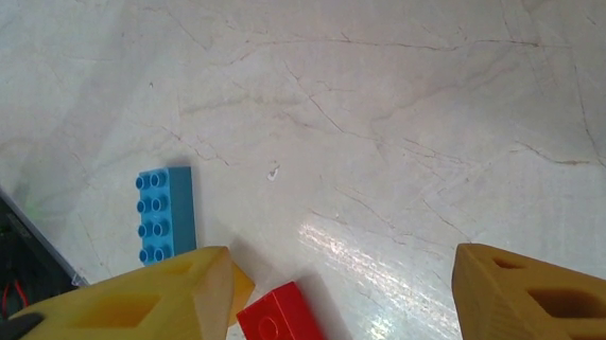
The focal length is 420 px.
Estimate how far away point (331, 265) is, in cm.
22.9
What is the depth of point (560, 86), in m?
0.180
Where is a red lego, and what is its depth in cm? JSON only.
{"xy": [283, 327], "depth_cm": 21.6}
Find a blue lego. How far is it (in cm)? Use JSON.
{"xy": [165, 214], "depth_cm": 27.4}
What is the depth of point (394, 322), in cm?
20.8
